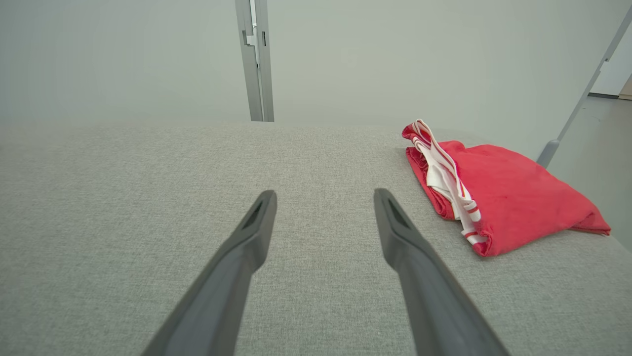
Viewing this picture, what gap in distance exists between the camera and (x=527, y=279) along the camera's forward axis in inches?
8.40

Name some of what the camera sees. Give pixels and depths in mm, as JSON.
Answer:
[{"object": "folded garment", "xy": [493, 193], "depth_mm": 270}]

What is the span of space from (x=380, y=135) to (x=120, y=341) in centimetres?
41.8

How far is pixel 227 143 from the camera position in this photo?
376 mm

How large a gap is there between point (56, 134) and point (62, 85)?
0.553m

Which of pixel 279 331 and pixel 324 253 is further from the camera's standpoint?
pixel 324 253

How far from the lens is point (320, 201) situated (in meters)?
0.272

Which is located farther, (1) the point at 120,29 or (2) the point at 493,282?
(1) the point at 120,29

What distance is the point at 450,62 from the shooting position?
69.3 cm

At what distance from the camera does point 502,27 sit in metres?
0.641

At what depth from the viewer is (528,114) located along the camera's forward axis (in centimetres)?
77.8

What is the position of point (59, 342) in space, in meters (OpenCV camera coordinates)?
(-0.181, 0.117, 0.159)

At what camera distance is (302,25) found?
2.131 feet

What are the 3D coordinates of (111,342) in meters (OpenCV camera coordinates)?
(-0.142, 0.115, 0.161)

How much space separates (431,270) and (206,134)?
412 mm

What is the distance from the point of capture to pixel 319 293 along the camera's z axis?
193mm

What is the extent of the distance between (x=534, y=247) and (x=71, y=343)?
40.6 centimetres

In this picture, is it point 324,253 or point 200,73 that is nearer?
point 324,253
